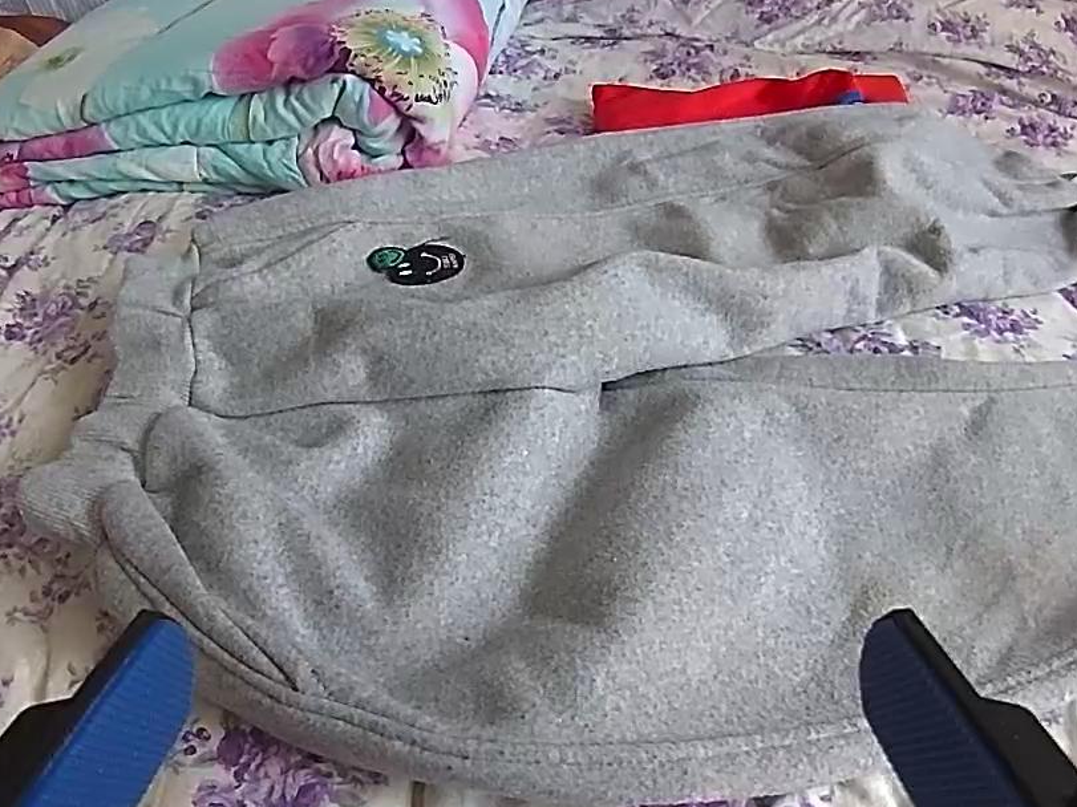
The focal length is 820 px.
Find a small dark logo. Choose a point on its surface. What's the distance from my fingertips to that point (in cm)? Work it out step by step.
Where the fingertips would meet: pixel (524, 607), depth: about 13.1 cm
Small dark logo: pixel (414, 264), depth: about 40.9 cm
Ahead = object depth - fingertip depth = 40.9 - 13.1 = 27.8 cm
Right of the fingertips: about -5.6 cm
Down from the fingertips: about -10.1 cm
Total distance = sqrt(ahead^2 + right^2 + down^2) = sqrt(27.8^2 + (-5.6)^2 + (-10.1)^2) = 30.1 cm
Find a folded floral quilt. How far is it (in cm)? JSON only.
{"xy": [266, 80], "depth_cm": 51.0}
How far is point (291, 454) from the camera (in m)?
0.32
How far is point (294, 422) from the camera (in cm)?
33.9
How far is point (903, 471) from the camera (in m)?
0.33
